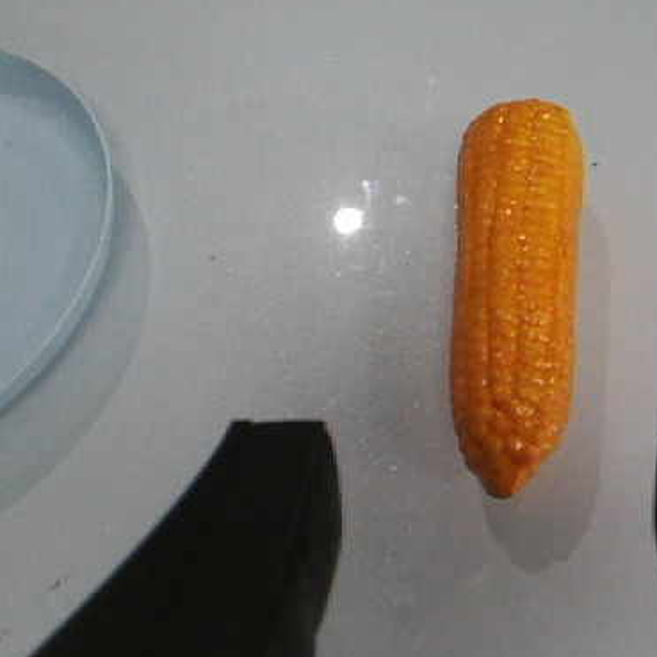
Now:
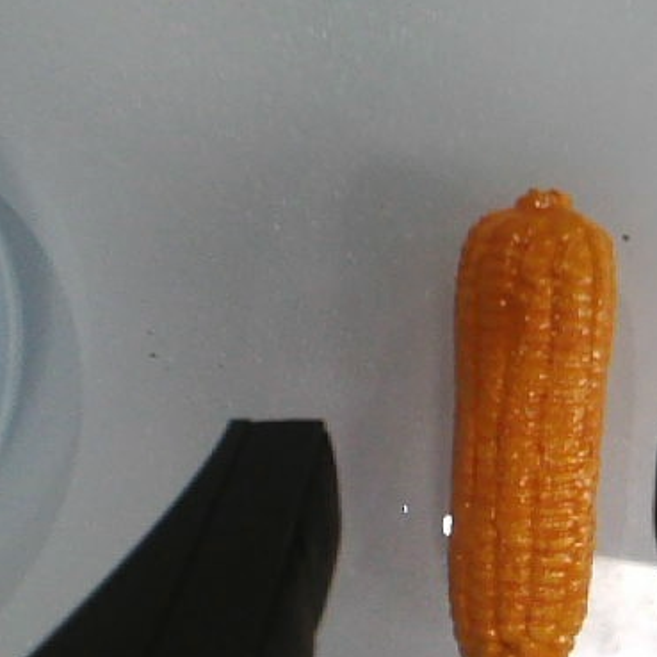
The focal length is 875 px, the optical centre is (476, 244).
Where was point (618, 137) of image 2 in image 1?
[587, 98]
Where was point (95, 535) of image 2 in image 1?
[145, 394]
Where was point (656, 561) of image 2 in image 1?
[637, 403]
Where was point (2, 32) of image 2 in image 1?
[128, 50]
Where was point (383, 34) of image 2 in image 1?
[407, 42]
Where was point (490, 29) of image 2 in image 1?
[487, 36]
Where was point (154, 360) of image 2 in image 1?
[212, 260]
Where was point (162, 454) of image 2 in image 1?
[211, 330]
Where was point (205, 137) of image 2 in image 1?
[269, 109]
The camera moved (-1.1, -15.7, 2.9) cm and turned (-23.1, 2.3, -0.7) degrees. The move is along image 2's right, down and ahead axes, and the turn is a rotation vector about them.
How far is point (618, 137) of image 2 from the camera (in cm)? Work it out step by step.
Match in image 1: (587, 98)
Lens distortion: small
Corrected for the turn = (587, 98) rotated by (23.1, -2.3, 0.7) degrees = (571, -312)
Disparity in y = -312 − 137 = -449 px
Pixels from centre = -312 − 244 = -556 px
Depth = (focal length × move down − pixels from centre × move ahead) / disparity = (875 × (-15.7) − (-556) × 2.9) / (-449) = (-13737.5 − (-1612.4)) / (-449) = -12125.1 / (-449) = 27.0 cm
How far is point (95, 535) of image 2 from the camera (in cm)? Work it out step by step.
Match in image 1: (145, 394)
Lens distortion: small
Corrected for the turn = (145, 394) rotated by (23.1, -2.3, 0.7) degrees = (99, 31)
Disparity in y = 31 − 535 = -504 px
Pixels from centre = 31 − 244 = -213 px
Depth = (focal length × move down − pixels from centre × move ahead) / disparity = (875 × (-15.7) − (-213) × 2.9) / (-504) = (-13737.5 − (-617.7)) / (-504) = -13119.8 / (-504) = 26.0 cm
